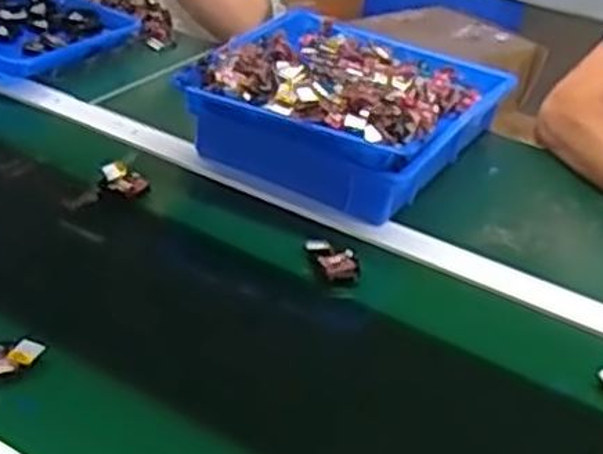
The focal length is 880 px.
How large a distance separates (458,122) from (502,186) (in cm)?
8.8

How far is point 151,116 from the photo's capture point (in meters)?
1.128

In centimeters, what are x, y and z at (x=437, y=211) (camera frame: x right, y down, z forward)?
(13.2, -1.6, 88.7)

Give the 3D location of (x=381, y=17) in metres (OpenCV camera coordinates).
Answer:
(0.235, -0.631, 2.713)

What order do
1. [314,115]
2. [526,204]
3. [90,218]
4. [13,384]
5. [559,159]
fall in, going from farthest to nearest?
[90,218], [559,159], [526,204], [314,115], [13,384]

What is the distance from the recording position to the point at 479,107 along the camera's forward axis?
38.60 inches

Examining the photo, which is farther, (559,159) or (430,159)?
(559,159)

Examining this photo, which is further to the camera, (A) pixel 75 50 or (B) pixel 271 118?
(A) pixel 75 50

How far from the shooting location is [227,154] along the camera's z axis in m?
0.883

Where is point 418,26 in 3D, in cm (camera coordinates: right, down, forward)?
(34.0, -58.9, 266.9)

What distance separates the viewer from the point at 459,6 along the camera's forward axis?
107.15 inches

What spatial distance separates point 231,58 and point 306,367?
0.461m

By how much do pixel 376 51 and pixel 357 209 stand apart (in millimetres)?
245

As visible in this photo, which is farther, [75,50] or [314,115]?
[75,50]

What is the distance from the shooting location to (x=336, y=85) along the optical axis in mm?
906

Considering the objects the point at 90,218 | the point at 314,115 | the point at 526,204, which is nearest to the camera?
the point at 314,115

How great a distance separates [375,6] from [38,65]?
187.8 cm

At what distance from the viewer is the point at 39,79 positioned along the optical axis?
96.8 centimetres

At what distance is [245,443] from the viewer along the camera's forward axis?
1174 millimetres

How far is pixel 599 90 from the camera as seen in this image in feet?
3.301

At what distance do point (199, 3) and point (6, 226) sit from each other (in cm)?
68.4

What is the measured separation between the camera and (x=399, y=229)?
854mm

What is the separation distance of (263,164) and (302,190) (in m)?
0.046
